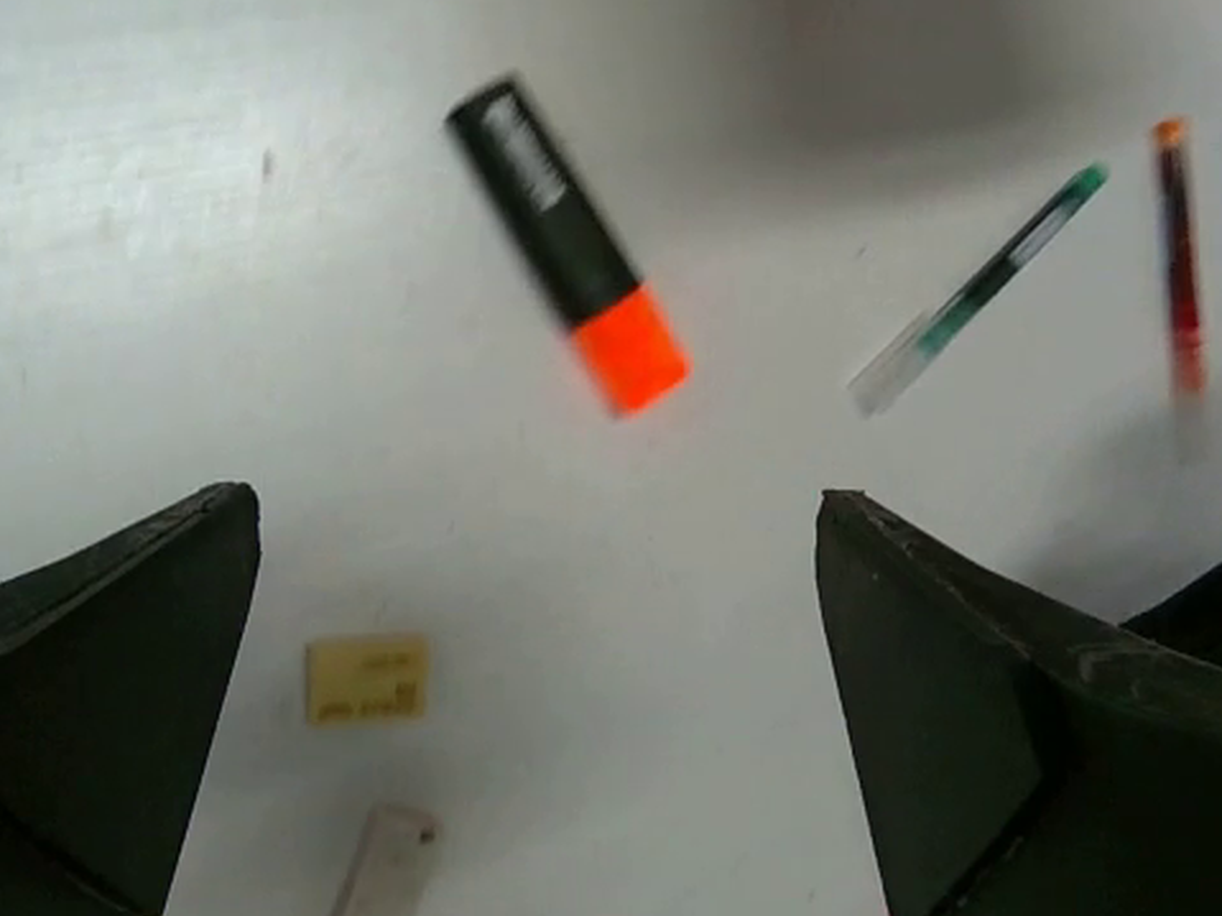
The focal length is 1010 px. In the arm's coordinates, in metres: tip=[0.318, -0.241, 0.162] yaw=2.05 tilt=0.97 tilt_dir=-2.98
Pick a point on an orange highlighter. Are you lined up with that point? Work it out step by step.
Orange highlighter: at (567, 251)
Where the gripper would land, going straight down: (334, 463)
Gap right in the image: about 0.064 m
Gap up in the image: about 0.061 m
Image right, in the arm's axes = (cos(yaw), sin(yaw)) = (cos(2.05), sin(2.05)) = (-0.461, 0.887)
Image up, in the arm's axes = (-sin(yaw), cos(yaw)) = (-0.887, -0.461)
Move = gap right * image right + gap up * image up = 0.064 * (-0.461, 0.887) + 0.061 * (-0.887, -0.461) = (-0.084, 0.029) m
New position = tip + move = (0.318, -0.241) + (-0.084, 0.029) = (0.234, -0.212) m
Distance to move = sqrt((-0.084)^2 + 0.029^2) = 0.089 m
Lined up (within 0.02 m)? 0.089 >= 0.02, so no
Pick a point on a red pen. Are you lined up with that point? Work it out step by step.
Red pen: at (1174, 261)
Where the gripper would land, going straight down: (334, 463)
Gap right in the image: about 0.341 m
Gap up in the image: about 0.077 m
Image right, in the arm's axes = (cos(yaw), sin(yaw)) = (cos(2.05), sin(2.05)) = (-0.461, 0.887)
Image up, in the arm's axes = (-sin(yaw), cos(yaw)) = (-0.887, -0.461)
Move = gap right * image right + gap up * image up = 0.341 * (-0.461, 0.887) + 0.077 * (-0.887, -0.461) = (-0.226, 0.267) m
New position = tip + move = (0.318, -0.241) + (-0.226, 0.267) = (0.092, 0.026) m
Distance to move = sqrt((-0.226)^2 + 0.267^2) = 0.350 m
Lined up (within 0.02 m)? 0.350 >= 0.02, so no
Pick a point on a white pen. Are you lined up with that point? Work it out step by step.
White pen: at (975, 289)
Where the gripper would land, going straight down: (334, 463)
Gap right in the image: about 0.231 m
Gap up in the image: about 0.059 m
Image right, in the arm's axes = (cos(yaw), sin(yaw)) = (cos(2.05), sin(2.05)) = (-0.461, 0.887)
Image up, in the arm's axes = (-sin(yaw), cos(yaw)) = (-0.887, -0.461)
Move = gap right * image right + gap up * image up = 0.231 * (-0.461, 0.887) + 0.059 * (-0.887, -0.461) = (-0.159, 0.178) m
New position = tip + move = (0.318, -0.241) + (-0.159, 0.178) = (0.159, -0.063) m
Distance to move = sqrt((-0.159)^2 + 0.178^2) = 0.239 m
Lined up (within 0.02 m)? 0.239 >= 0.02, so no
